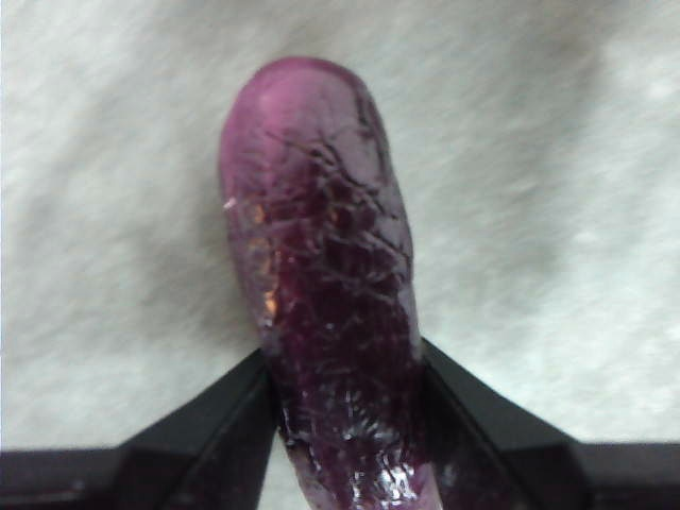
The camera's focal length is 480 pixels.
Query: Tell me the distance between the eggplant at <330, 267> and the spot at pixel <154, 337>. Round it. Tell me briefly.
Result: The distance separating the eggplant at <330, 267> and the spot at pixel <154, 337> is roughly 3 inches.
Query: Answer this for the image: the eggplant at <330, 267> closer to the camera than the spot at pixel <551, 224>?
Result: yes
Query: Estimate depth: the spot at pixel <658, 193>. Round it. Tell me briefly.
Result: The camera sees the spot at pixel <658, 193> at a depth of 7 inches.
Query: If I'm looking through this camera, how far away is the spot at pixel <180, 326>? Round it. Tell me briefly.
Result: The spot at pixel <180, 326> appears at a camera distance of 5 inches.
Query: What distance is the spot at pixel <626, 380> from the camera at? Round it. Tell me briefly.
Result: The distance between the lens and the spot at pixel <626, 380> is 7 inches.
